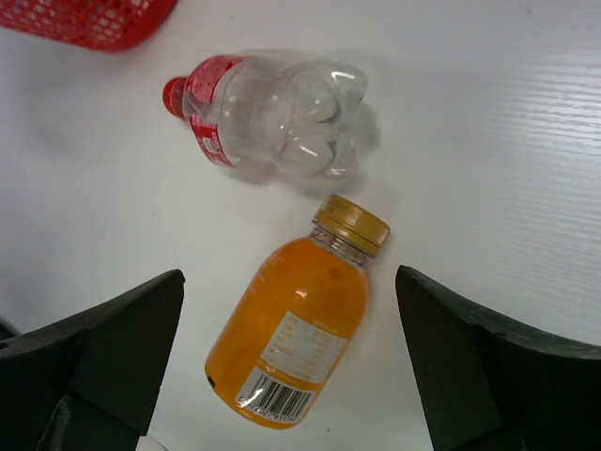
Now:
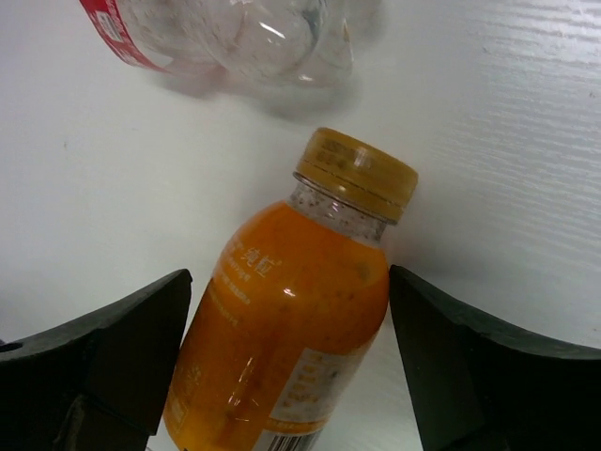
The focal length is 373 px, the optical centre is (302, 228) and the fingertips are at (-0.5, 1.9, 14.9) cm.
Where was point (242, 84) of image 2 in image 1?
[287, 176]
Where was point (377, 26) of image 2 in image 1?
[374, 142]
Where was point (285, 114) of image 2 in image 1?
[313, 194]
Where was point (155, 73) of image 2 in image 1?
[226, 168]
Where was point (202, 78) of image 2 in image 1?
[260, 172]
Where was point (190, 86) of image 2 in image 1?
[251, 177]
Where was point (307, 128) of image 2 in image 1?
[323, 197]
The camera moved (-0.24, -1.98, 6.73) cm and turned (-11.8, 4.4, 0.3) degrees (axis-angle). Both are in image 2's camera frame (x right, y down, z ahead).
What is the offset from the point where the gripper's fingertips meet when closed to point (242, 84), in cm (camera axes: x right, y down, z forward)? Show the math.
In image 1: (287, 176)
Lens distortion: small
Without the rotation = (287, 176) rotated by (11.8, -4.4, -0.3) degrees = (256, 94)
Disparity in x = 256 - 242 = 14 px
Pixels from centre = 256 - 302 = -46 px
Depth = (focal length * move right - pixels from centre * move ahead) / disparity = (373 * (-0.24) - (-46) * 6.73) / 14 = (-89.52 - (-309.58)) / 14 = 220.06 / 14 = 15.7 cm
Right of the camera = (x - centre x) * depth / focal length = (242 - 302) * 15.7 / 373 = -2.5 cm
Down from the camera = (y - centre y) * depth / focal length = (84 - 228) * 15.7 / 373 = -6.1 cm
From the fingertips = (right, down, depth) - fingertips = (-2.5, -6.1, 15.7) - (-0.5, 1.9, 14.9) = (-2.0, -8.0, 0.8) cm
Between the fingers? no
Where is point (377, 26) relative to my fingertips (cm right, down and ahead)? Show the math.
In image 1: (374, 142)
Lens distortion: small
Without the rotation = (374, 142) rotated by (11.8, -4.4, -0.3) degrees = (348, 57)
Disparity in y = 57 - 26 = 31 px
Pixels from centre = 57 - 228 = -171 px
Depth = (focal length * move down - pixels from centre * move ahead) / disparity = (373 * (-1.98) - (-171) * 6.73) / 31 = (-738.54 - (-1150.83)) / 31 = 412.29 / 31 = 13.3 cm
Right of the camera = (x - centre x) * depth / focal length = (377 - 302) * 13.3 / 373 = 2.7 cm
Down from the camera = (y - centre y) * depth / focal length = (26 - 228) * 13.3 / 373 = -7.2 cm
From the fingertips = (right, down, depth) - fingertips = (2.7, -7.2, 13.3) - (-0.5, 1.9, 14.9) = (3.2, -9.1, -1.6) cm
Between the fingers? no
